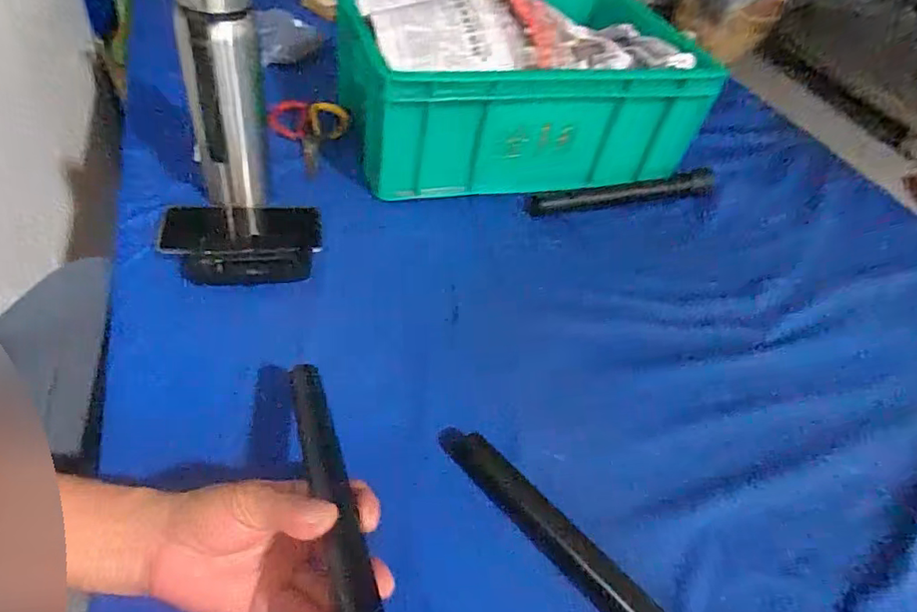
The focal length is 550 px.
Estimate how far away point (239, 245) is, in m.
0.55
